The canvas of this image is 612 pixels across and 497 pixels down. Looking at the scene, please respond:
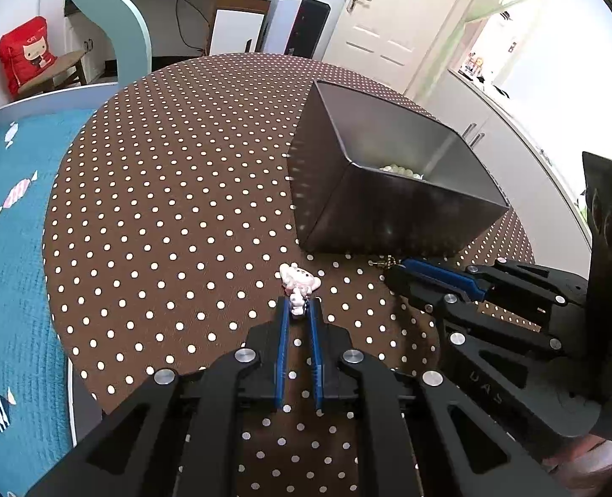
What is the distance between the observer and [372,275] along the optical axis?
0.521ft

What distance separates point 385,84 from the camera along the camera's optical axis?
1.89 metres

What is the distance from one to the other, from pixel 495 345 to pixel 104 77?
8.660ft

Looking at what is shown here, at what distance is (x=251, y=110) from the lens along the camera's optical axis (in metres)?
0.22

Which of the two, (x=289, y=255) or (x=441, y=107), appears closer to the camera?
(x=289, y=255)

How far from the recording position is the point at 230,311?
120mm

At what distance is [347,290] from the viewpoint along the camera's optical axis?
0.15 m

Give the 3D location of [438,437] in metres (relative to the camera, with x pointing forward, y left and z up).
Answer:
(0.045, -0.033, -0.047)

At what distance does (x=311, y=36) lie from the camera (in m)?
1.22

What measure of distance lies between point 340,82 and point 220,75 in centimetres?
18.6

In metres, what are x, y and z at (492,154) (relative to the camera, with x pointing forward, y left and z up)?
(0.802, -0.762, 0.373)

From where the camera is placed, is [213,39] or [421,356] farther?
[213,39]

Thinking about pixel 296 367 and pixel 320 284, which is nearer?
pixel 296 367

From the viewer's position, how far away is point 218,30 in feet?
3.20

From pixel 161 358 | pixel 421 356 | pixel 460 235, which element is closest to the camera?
pixel 161 358

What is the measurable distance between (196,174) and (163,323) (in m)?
0.10

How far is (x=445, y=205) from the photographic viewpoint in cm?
13.0

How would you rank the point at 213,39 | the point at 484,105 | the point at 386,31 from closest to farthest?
the point at 484,105
the point at 213,39
the point at 386,31

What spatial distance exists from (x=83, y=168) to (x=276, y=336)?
178 millimetres

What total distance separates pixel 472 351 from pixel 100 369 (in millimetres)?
159

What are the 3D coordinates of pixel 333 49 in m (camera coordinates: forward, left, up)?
(1.592, -0.231, 1.555)

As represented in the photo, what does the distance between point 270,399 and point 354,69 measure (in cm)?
231.8

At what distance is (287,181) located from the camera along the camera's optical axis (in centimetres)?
18.0
